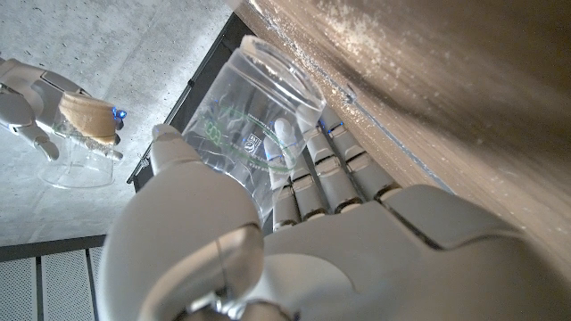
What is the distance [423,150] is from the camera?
0.533ft

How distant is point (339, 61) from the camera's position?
0.177 meters

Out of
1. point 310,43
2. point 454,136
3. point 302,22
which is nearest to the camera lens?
point 454,136

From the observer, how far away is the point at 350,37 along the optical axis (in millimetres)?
126

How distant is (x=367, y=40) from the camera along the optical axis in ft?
0.370

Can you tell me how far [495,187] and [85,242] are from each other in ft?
6.202

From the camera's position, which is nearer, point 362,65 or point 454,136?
point 454,136

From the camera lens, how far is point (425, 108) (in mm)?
114

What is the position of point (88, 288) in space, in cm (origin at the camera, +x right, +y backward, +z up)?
(-114.2, -117.9, -67.1)

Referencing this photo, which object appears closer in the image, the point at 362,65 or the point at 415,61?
the point at 415,61

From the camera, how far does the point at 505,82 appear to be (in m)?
0.063

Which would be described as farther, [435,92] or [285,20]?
[285,20]

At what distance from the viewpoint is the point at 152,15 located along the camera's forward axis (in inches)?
28.47

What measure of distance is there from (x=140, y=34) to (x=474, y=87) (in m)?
0.991

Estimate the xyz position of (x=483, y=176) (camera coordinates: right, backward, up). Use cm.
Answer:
(11.6, -11.4, -0.6)

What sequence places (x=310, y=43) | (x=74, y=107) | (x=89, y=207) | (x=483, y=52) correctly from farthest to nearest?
(x=89, y=207) > (x=74, y=107) > (x=310, y=43) > (x=483, y=52)

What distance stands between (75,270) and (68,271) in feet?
0.104

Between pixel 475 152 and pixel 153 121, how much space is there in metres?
1.199

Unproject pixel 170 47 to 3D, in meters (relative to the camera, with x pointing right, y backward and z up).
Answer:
(-0.459, -0.826, 0.452)

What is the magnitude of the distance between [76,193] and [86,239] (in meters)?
0.458

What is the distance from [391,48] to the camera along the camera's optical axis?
10.0cm

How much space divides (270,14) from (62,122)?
13.21 inches

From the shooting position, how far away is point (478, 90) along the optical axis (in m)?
0.074
